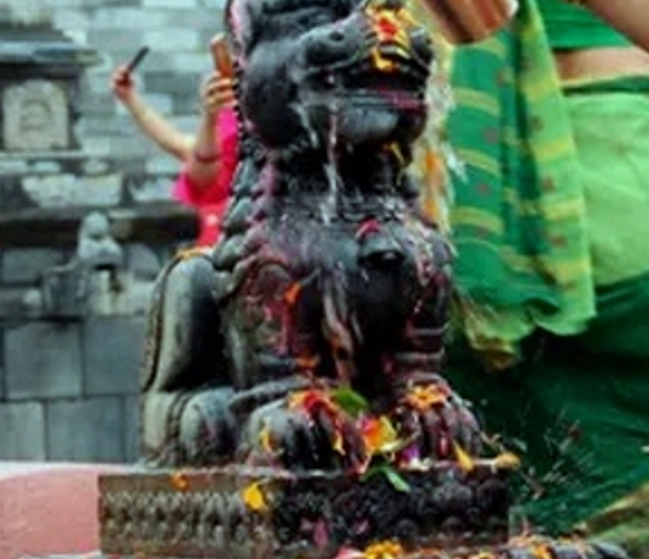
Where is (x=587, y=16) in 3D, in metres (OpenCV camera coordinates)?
(0.38, -0.38, 5.29)

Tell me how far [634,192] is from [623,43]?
225 mm

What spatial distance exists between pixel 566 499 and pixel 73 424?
11.4 metres

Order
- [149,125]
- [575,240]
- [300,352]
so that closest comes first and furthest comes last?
[300,352], [575,240], [149,125]

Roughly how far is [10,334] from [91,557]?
1207 centimetres

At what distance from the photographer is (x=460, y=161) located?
16.9 ft

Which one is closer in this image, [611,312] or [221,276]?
[221,276]

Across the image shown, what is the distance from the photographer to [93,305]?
16.5m

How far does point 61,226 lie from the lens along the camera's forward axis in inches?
654

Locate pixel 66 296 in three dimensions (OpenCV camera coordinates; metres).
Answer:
(-1.16, 0.08, 16.52)

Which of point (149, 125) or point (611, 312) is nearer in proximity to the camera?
point (611, 312)

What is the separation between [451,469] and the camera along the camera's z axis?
13.8 feet

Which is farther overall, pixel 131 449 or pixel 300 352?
pixel 131 449

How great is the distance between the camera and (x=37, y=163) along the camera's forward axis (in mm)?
17263

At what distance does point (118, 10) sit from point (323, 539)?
61.7 ft

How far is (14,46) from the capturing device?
17.7 metres

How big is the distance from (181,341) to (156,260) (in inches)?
485

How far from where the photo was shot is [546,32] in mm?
5241

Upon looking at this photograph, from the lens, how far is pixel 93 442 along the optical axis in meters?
16.6

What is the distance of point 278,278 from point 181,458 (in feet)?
0.85

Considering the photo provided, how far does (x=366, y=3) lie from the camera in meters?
4.31

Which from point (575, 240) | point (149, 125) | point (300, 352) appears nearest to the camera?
point (300, 352)

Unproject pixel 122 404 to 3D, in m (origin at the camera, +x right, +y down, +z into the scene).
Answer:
(-0.92, 0.57, 16.64)
